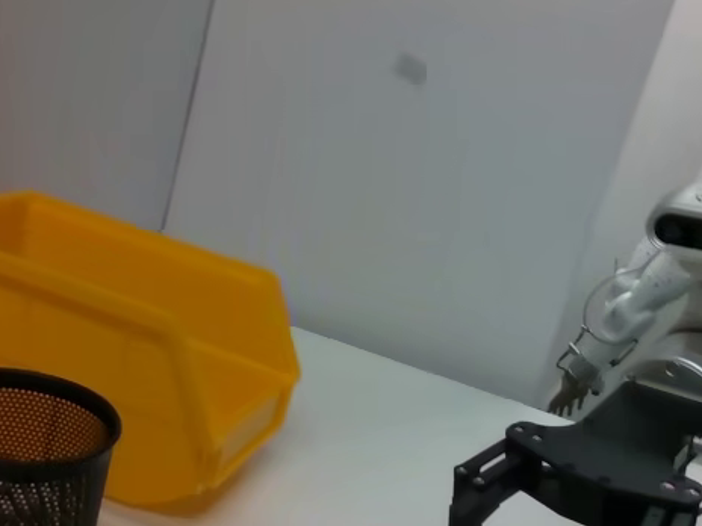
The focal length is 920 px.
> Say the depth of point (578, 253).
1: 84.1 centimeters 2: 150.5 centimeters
1
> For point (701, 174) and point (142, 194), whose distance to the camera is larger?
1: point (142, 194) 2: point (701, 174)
2
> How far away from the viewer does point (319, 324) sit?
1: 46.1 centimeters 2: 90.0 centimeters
2
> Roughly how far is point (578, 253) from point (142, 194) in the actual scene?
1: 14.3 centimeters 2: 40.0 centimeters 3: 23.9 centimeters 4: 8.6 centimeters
2
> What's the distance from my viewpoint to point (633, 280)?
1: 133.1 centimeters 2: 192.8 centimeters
2
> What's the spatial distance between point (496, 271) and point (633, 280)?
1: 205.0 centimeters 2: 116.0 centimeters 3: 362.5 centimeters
2
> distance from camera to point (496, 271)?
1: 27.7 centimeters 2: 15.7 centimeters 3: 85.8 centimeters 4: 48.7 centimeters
3
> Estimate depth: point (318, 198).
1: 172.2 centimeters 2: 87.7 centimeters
2
